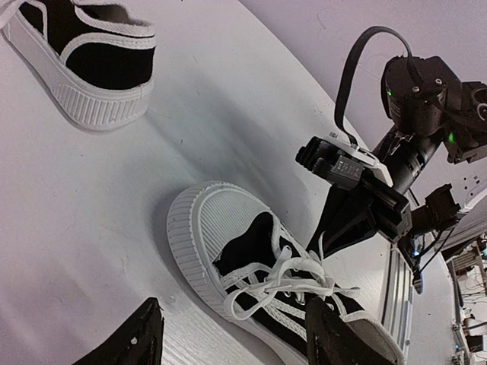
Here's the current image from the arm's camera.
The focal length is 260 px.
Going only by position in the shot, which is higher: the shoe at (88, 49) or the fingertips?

the shoe at (88, 49)

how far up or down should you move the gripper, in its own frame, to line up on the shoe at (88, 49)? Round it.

4 inches up

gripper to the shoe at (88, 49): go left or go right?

left

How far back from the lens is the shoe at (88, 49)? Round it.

about 6 inches

